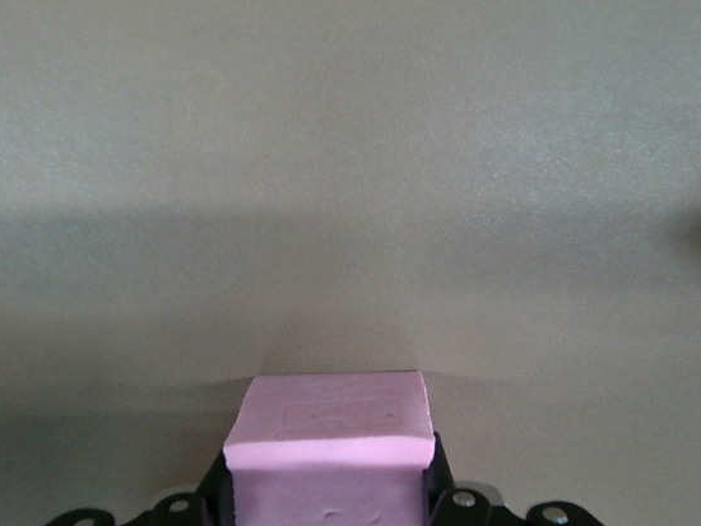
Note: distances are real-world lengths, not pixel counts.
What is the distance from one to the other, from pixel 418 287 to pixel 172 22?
12.5 cm

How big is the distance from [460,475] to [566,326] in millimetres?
71

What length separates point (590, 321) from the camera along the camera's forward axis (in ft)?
0.60

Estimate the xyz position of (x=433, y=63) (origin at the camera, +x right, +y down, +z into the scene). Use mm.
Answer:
(29, -70, 172)

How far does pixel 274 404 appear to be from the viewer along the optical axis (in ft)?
0.50

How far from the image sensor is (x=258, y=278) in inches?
7.07

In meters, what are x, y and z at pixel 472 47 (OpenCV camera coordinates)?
(0.042, -0.075, 0.171)

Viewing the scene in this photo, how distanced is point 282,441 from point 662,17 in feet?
0.62

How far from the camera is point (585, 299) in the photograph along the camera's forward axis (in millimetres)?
182

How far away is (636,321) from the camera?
18.2 cm

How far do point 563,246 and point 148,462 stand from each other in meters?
0.18

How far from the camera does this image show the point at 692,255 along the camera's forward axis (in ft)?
0.58

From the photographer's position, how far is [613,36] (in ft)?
0.56

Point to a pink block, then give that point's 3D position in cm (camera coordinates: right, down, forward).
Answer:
(329, 471), at (-0.5, 5.5, 12.8)

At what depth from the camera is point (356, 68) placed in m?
0.17
